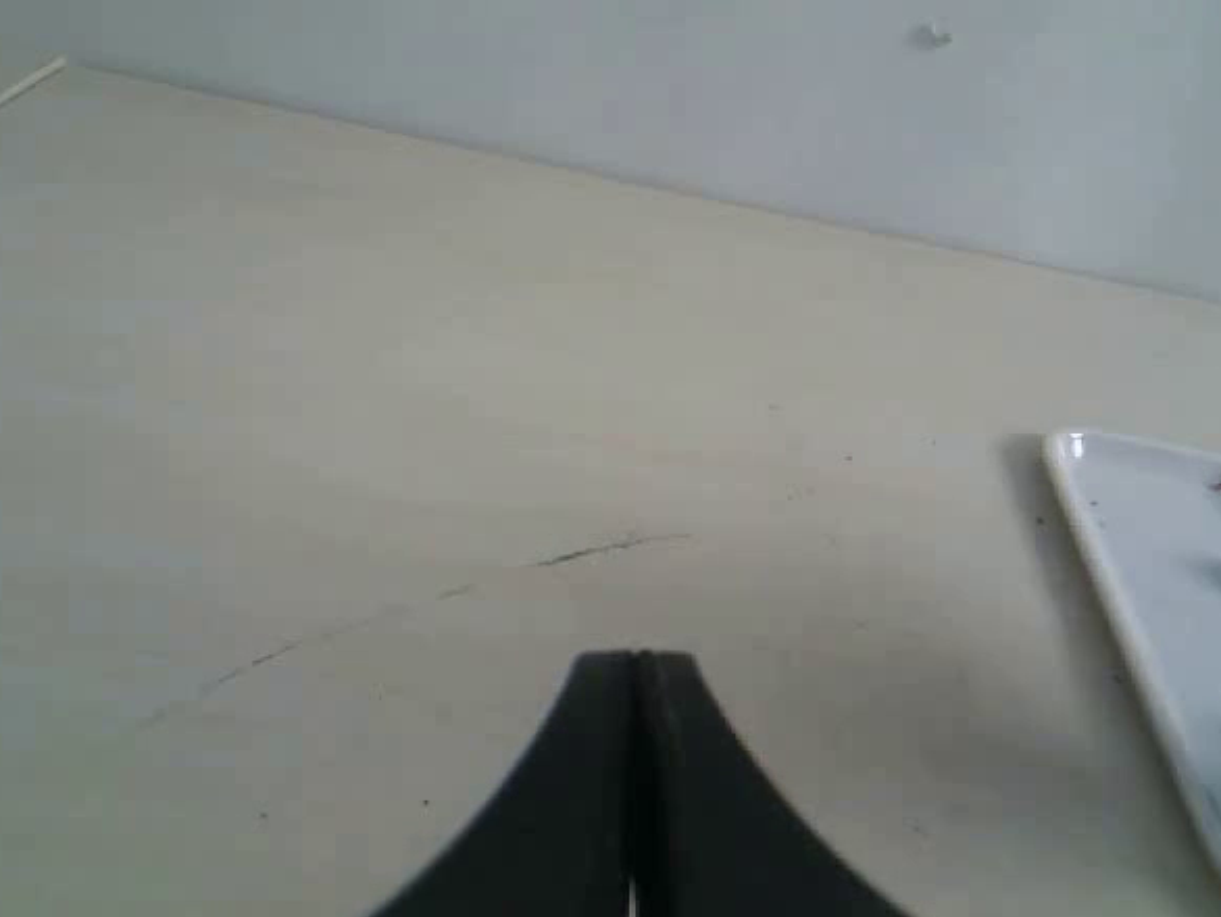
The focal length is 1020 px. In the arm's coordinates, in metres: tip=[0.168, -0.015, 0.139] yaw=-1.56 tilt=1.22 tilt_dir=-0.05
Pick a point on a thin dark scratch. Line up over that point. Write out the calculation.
Thin dark scratch: pixel (594, 551)
Going straight down, the gripper lands: below the image
Error right in the image ≈ 0.017 m
Error up in the image ≈ 0.212 m
Image right, in the arm's axes = (cos(yaw), sin(yaw)) = (cos(-1.56), sin(-1.56)) = (0.011, -1.000)
Image up, in the arm's axes = (-sin(yaw), cos(yaw)) = (1.000, 0.011)
Move = error right · image right + error up · image up = 0.017 · (0.011, -1.000) + 0.212 · (1.000, 0.011) = (0.212, -0.015) m
Target = tip + move = (0.168, -0.015) + (0.212, -0.015) = (0.380, -0.030) m
Length of the move = √(0.212² + (-0.015)²) = 0.213 m
Lined up before the move (within 0.02 m)? 0.213 ≥ 0.02, so no
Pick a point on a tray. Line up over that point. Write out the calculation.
Tray: pixel (1134, 628)
Going straight down, the gripper lands: below the image
Error right in the image ≈ 0.239 m
Error up in the image ≈ 0.201 m
Image right, in the arm's axes = (cos(yaw), sin(yaw)) = (cos(-1.56), sin(-1.56)) = (0.011, -1.000)
Image up, in the arm's axes = (-sin(yaw), cos(yaw)) = (1.000, 0.011)
Move = error right · image right + error up · image up = 0.239 · (0.011, -1.000) + 0.201 · (1.000, 0.011) = (0.204, -0.237) m
Target = tip + move = (0.168, -0.015) + (0.204, -0.237) = (0.372, -0.252) m
Length of the move = √(0.204² + (-0.237)²) = 0.313 m
Lined up before the move (within 0.02 m)? 0.313 ≥ 0.02, so no
